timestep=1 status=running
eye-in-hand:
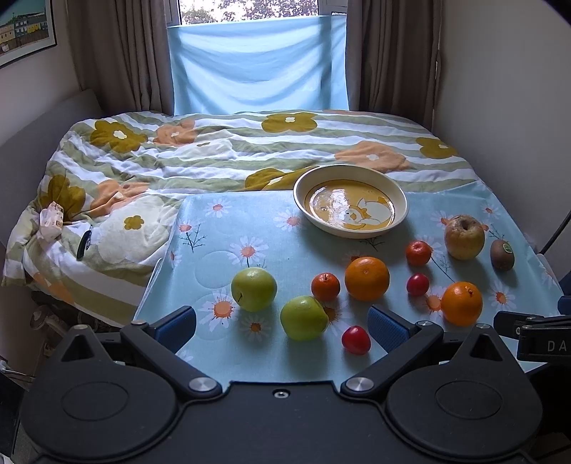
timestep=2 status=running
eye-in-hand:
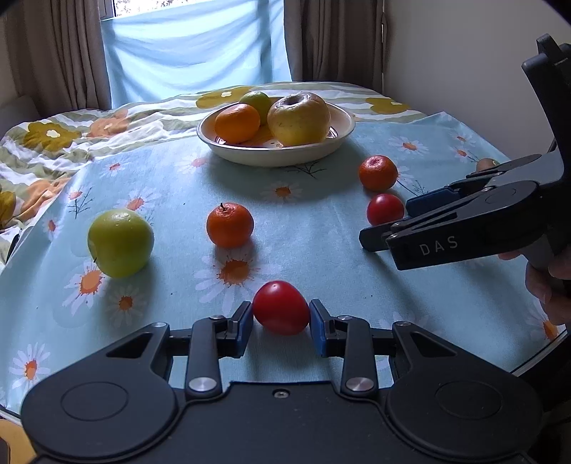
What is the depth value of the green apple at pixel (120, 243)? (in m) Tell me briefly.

Around 0.17 m.

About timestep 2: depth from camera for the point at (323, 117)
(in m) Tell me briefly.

Close to 0.27 m.

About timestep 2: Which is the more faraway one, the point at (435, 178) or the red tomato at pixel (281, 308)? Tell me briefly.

The point at (435, 178) lies farther out.

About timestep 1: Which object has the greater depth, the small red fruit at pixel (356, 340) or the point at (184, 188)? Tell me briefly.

It would be the point at (184, 188).

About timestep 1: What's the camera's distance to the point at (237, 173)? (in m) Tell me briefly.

Its depth is about 0.93 m.

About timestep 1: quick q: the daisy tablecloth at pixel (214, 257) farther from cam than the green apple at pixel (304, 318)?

yes

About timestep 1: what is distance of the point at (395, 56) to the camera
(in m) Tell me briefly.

It's 1.15 m away.

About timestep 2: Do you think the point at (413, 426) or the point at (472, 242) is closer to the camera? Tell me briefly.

That's the point at (413, 426).

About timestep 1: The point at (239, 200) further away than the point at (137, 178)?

no

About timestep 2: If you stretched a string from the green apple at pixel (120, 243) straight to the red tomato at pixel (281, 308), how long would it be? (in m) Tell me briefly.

~0.13 m

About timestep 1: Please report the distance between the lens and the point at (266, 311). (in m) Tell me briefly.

0.33 m.

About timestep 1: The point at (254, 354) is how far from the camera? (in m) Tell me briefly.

About 0.29 m.

